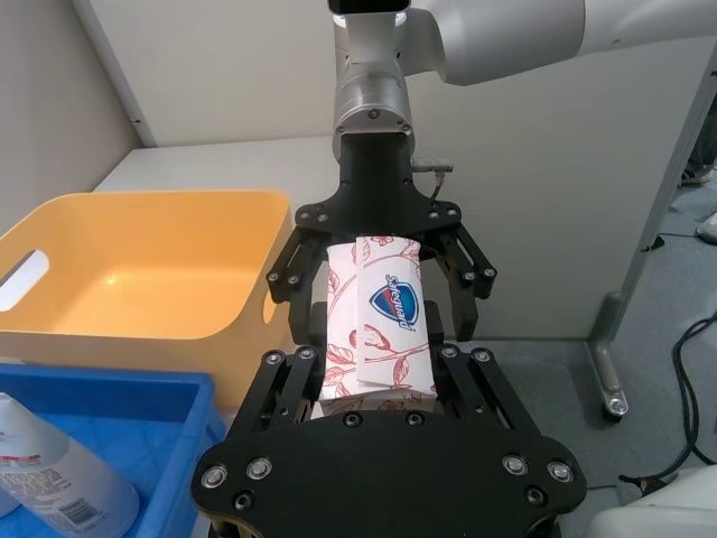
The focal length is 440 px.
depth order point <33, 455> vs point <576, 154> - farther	point <576, 154>
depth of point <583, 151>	31 in
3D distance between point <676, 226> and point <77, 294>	71 in
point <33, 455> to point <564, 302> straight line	41 in
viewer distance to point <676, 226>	61 in
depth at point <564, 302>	41 in
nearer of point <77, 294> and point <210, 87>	point <77, 294>
